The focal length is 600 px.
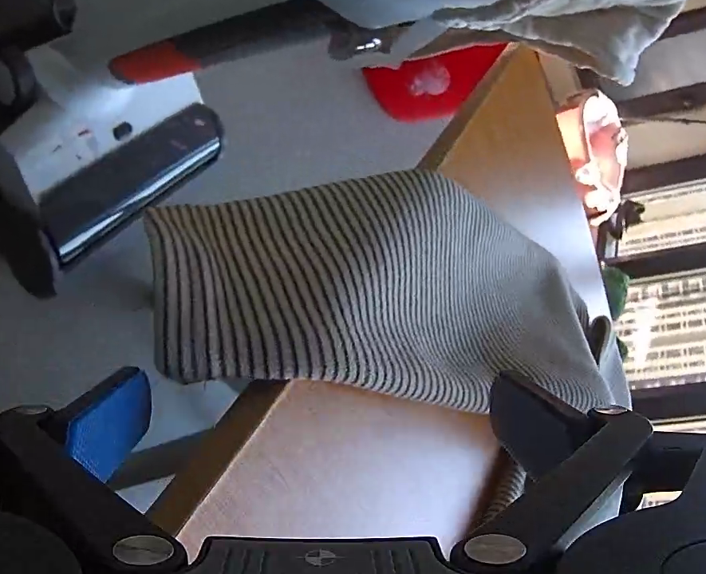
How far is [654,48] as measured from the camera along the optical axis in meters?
2.167

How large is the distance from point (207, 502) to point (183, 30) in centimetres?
38.8

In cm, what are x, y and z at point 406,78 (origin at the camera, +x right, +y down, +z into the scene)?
(11.3, -42.5, 117.6)

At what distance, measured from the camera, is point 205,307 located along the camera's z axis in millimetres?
164

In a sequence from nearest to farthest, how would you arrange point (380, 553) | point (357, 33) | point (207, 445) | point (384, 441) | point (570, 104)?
1. point (380, 553)
2. point (207, 445)
3. point (384, 441)
4. point (357, 33)
5. point (570, 104)

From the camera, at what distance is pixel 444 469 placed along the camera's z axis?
239 mm

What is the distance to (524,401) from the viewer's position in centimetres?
13.1

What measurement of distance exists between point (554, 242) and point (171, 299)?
337mm

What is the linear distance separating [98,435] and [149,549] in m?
0.062

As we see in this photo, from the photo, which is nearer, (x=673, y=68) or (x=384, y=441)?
(x=384, y=441)

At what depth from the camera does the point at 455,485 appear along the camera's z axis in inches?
9.73

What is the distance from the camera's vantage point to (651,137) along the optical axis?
2.397 metres

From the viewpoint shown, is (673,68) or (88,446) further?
(673,68)

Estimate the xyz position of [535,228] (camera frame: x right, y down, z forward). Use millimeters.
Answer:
(124, -38, 392)

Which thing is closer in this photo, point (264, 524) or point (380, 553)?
point (380, 553)

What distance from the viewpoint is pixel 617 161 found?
7.180 feet

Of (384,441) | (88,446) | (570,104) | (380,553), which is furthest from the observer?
(570,104)

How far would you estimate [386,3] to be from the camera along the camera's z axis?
0.335 meters

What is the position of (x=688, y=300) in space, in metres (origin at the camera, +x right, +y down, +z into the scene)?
(1.158, 0.069, 1.832)

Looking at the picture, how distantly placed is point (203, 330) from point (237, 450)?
0.034 metres

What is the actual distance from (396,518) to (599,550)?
6.21 inches

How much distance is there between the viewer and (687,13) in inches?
78.96

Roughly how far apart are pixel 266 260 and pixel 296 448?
57 millimetres
